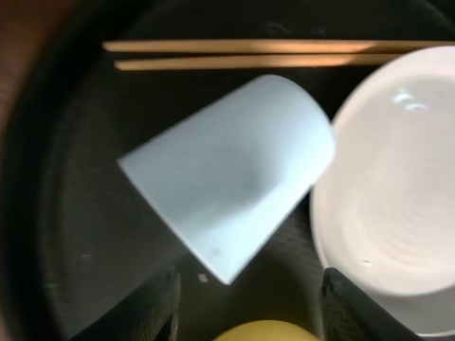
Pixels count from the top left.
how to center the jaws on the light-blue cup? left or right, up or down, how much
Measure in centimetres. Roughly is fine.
1cm left and 2cm up in the tool frame.
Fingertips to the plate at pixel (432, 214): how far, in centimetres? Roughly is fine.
My estimate: 18cm.
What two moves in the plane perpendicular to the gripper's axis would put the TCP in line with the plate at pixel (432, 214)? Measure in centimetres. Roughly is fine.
It's 13cm right and 5cm down in the gripper's frame.
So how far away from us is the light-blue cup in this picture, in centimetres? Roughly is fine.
Roughly 12cm from the viewpoint.
